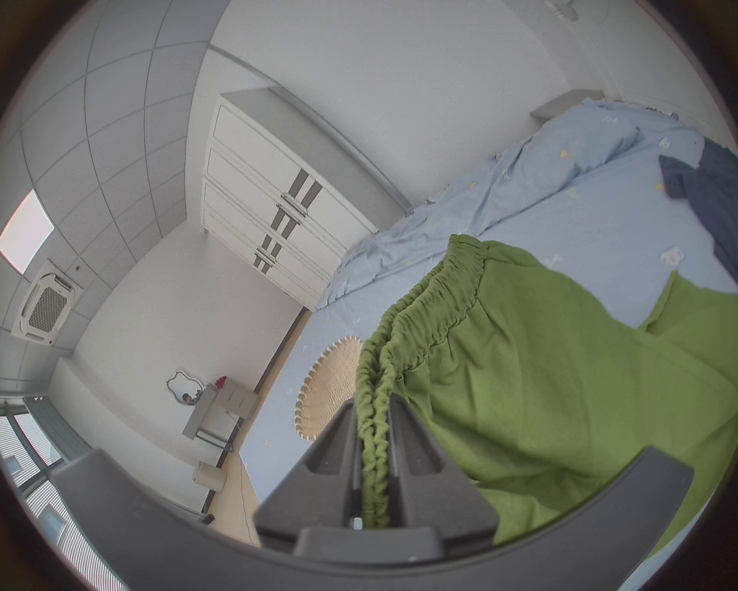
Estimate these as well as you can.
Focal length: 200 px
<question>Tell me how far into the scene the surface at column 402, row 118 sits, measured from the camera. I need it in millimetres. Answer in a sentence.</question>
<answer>Along the camera's viewing axis, the surface at column 402, row 118 is 1089 mm out.</answer>
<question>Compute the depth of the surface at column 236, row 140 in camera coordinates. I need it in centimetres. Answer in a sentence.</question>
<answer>From the viewpoint of this photo, the surface at column 236, row 140 is 101 cm away.</answer>
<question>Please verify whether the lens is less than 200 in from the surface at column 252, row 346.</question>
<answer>yes</answer>
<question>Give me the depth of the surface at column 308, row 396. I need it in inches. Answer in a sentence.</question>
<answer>Relative to the camera, the surface at column 308, row 396 sits at a depth of 20 in.</answer>
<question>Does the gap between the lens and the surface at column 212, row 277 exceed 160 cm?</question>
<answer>yes</answer>
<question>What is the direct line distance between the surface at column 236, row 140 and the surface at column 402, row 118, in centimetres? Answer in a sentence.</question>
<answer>As the crow flies, the surface at column 236, row 140 to the surface at column 402, row 118 is 117 cm.</answer>
